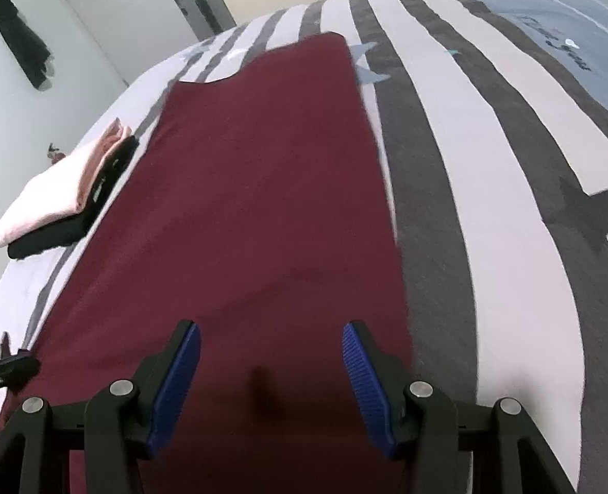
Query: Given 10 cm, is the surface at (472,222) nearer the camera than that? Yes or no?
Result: no
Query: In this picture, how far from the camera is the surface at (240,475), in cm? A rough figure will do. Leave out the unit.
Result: 12
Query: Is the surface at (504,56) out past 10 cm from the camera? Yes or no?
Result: yes
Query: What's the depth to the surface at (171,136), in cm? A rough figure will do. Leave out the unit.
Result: 36
